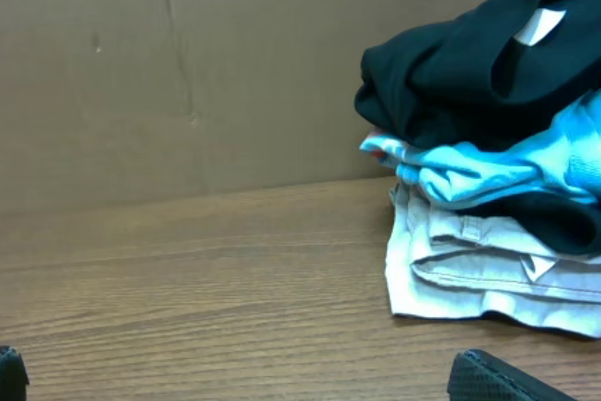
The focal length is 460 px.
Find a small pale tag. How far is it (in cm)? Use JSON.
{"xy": [545, 18], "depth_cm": 30.2}
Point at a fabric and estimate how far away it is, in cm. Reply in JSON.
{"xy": [459, 84], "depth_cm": 30.8}
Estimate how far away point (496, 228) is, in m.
0.32
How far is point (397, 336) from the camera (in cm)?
35.2
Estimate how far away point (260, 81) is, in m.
0.57
